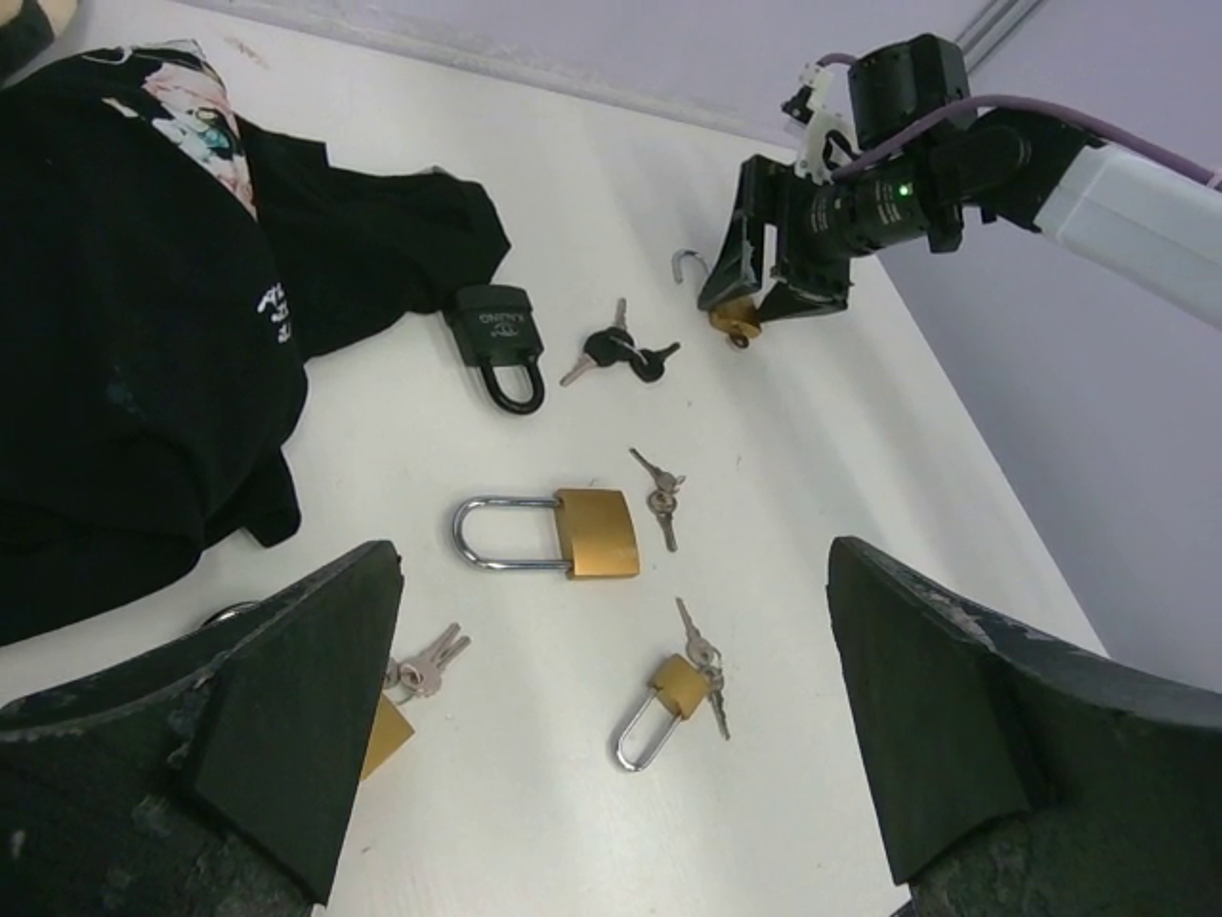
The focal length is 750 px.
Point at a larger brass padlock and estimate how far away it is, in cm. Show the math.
Location: (596, 537)
Edges: (451, 533), (634, 533)
Size in pixels = 634 - 451 = 183 px
Physical size ≈ 11.2 cm
Distance = focal length * physical size / size in pixels = 750 * 11.2 / 183 = 45.9 cm
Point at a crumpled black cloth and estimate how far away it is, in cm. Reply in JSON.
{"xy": [134, 344], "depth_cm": 27.2}
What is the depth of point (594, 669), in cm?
42.1
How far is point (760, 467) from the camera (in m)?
0.578
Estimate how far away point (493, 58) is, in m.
0.634
